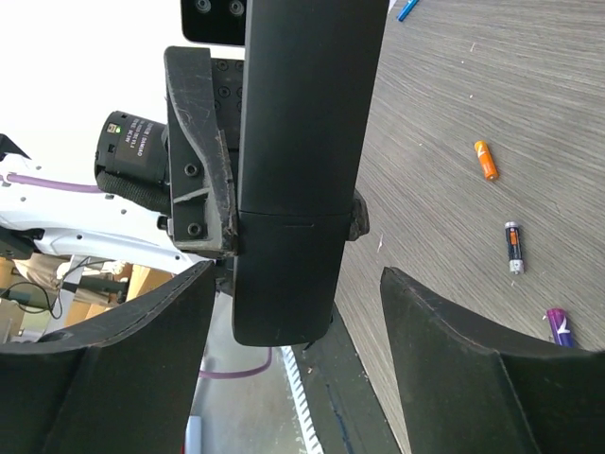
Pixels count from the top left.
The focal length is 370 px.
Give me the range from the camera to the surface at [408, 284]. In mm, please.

Its depth is about 118 mm.

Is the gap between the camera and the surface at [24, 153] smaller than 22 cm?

no

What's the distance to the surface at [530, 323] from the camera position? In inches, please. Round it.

Depth: 11 in.

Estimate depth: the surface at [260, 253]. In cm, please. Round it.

Estimated at 12 cm.

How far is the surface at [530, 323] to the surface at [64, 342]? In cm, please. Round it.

That's roughly 30 cm.

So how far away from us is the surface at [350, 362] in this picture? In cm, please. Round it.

Looks like 42 cm.

